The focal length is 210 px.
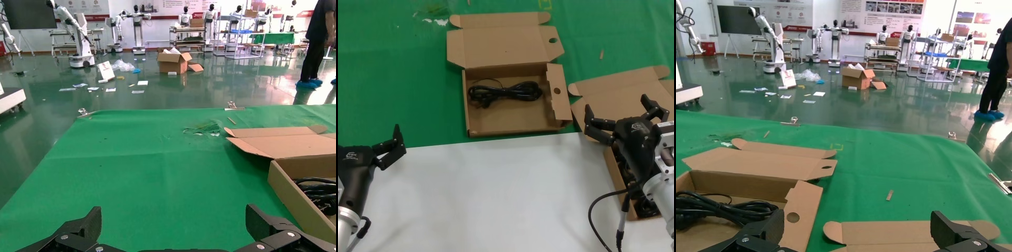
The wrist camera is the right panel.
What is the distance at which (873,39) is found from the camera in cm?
554.1

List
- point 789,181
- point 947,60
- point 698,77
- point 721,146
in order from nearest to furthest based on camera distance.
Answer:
point 789,181
point 721,146
point 698,77
point 947,60

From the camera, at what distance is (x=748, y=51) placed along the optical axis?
5.809 metres

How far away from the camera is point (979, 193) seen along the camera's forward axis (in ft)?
1.544

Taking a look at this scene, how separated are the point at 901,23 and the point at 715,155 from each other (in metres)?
5.888

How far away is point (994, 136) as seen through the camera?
254.3cm

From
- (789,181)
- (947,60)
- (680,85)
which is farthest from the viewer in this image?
(947,60)

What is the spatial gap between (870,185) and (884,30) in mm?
5731

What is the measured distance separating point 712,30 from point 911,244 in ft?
23.040

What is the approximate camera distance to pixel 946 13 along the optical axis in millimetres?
5058

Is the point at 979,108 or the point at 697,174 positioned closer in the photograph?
the point at 697,174

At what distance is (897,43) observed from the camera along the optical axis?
5.166m

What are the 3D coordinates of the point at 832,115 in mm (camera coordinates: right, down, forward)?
(-174, -170, 2895)

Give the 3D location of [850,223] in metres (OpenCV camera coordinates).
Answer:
(0.009, 0.174, 0.369)

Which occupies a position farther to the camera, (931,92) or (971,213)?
(931,92)

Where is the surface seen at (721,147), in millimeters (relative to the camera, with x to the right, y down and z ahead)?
(-351, 56, 578)

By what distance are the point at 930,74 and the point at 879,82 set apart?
170.5 centimetres

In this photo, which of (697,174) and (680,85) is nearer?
(697,174)

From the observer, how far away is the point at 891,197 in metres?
0.444

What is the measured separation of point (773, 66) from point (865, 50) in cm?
241.6

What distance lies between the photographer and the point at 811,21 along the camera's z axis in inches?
212.36

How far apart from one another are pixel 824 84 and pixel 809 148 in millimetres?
3798

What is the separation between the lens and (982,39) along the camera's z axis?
503.9 cm
